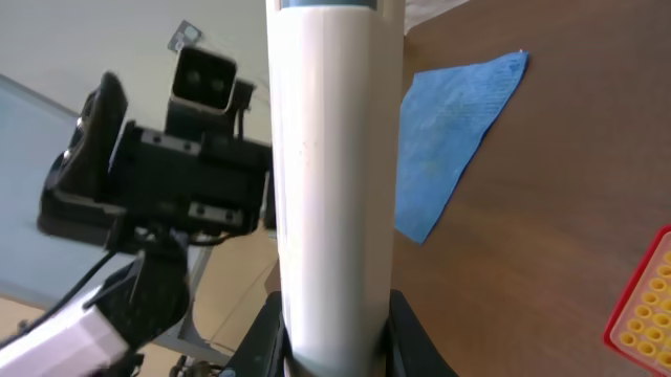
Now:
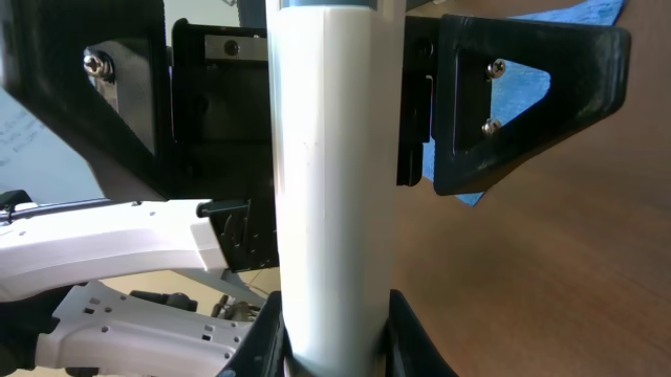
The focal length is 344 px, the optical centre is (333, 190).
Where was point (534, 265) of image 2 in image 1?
[478, 298]
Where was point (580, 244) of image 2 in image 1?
[514, 275]
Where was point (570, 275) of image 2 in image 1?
[509, 306]
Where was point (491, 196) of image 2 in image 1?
[436, 232]
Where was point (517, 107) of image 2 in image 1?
[452, 150]
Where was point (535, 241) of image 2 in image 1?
[477, 275]
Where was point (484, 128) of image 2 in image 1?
moved
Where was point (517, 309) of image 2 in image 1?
[467, 343]
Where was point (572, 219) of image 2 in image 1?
[506, 252]
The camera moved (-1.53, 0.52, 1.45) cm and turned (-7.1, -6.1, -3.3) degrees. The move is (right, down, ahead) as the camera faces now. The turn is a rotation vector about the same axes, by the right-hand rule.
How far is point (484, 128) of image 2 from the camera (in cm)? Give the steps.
Same point in image 1: it moved, so can't triangulate
Depth by eye ~ 12.5 cm
